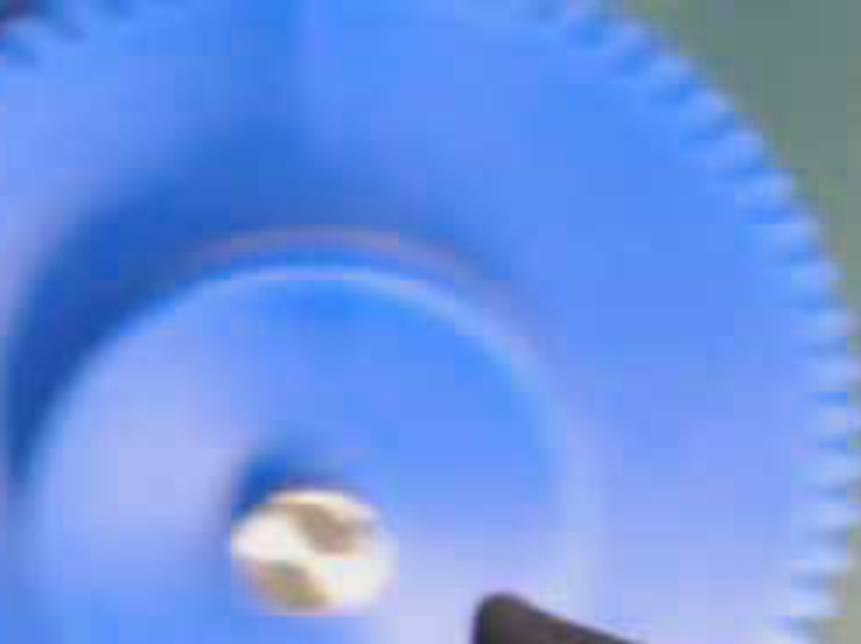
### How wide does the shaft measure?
0.6 inches

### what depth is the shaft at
7.9 inches

